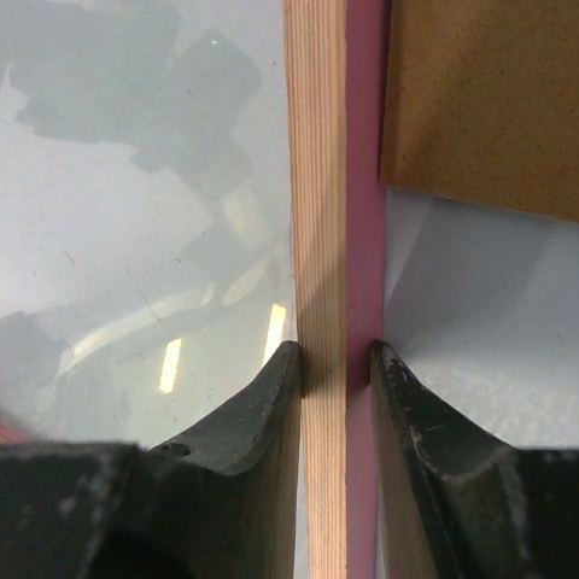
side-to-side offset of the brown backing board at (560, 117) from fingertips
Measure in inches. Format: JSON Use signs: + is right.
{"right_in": 1.8}
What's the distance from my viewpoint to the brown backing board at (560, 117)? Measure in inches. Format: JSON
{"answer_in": 4.1}
